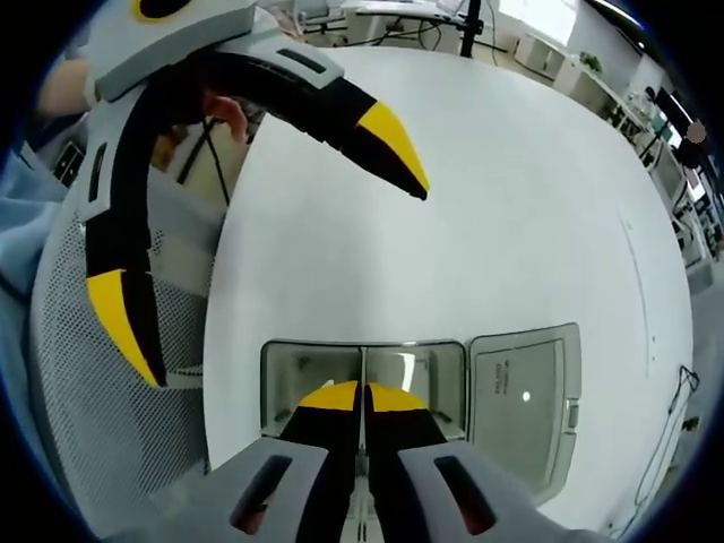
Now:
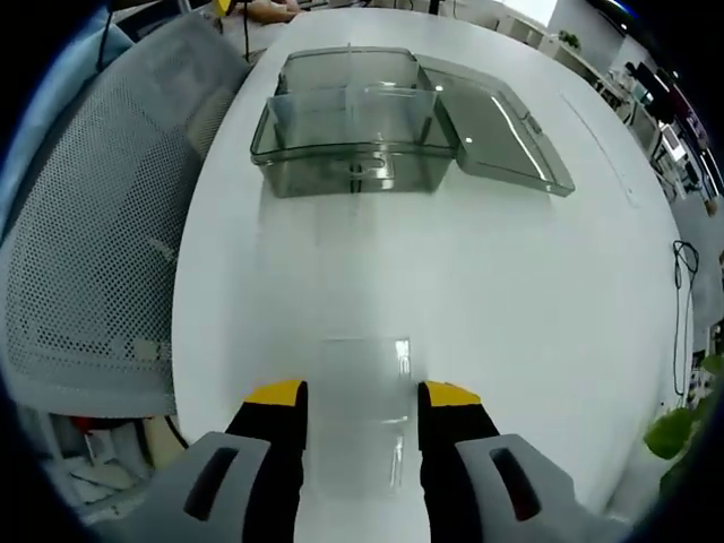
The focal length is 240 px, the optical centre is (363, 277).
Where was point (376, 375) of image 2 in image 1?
out of view
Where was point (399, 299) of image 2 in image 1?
out of view
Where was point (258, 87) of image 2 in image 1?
[232, 306]
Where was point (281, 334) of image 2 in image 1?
out of view
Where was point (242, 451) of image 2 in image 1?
on the gripper
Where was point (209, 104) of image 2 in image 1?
[177, 314]
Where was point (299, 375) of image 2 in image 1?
out of view
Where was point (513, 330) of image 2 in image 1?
out of view
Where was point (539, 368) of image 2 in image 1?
out of view
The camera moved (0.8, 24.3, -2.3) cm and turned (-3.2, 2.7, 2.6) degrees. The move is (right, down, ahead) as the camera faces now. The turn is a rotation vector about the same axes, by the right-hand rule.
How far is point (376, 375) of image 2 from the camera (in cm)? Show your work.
In image 1: out of view, so can't triangulate
Estimated depth ≈ 12.2 cm
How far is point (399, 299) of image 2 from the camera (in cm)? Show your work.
In image 1: out of view, so can't triangulate
Estimated depth ≈ 13.3 cm
